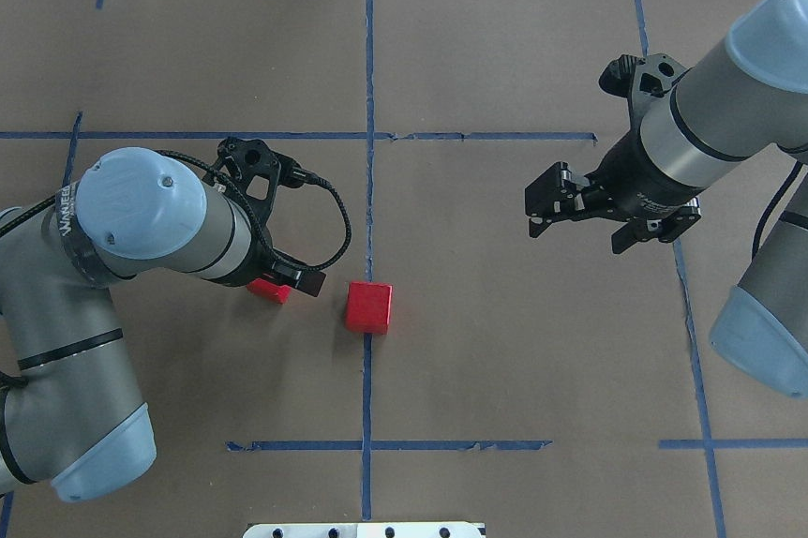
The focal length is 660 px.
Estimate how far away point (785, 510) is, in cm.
73.6
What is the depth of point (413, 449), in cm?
75.8
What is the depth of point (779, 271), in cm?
43.8
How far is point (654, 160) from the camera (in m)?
0.501
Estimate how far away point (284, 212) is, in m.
0.857
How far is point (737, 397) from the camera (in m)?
0.778
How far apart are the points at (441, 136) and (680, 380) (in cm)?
42.9
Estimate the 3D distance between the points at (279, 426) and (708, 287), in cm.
55.6
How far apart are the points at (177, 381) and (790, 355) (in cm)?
63.2
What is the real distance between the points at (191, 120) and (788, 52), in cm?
72.1
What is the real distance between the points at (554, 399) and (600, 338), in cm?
9.5
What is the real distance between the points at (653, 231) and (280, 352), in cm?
44.4
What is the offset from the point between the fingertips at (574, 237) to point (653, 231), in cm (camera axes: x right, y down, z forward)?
6.6, -0.7, -3.8
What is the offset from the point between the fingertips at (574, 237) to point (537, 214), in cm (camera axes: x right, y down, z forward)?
-5.2, -2.4, -6.1
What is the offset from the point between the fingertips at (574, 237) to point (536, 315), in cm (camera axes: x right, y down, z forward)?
-0.4, 10.2, 14.6
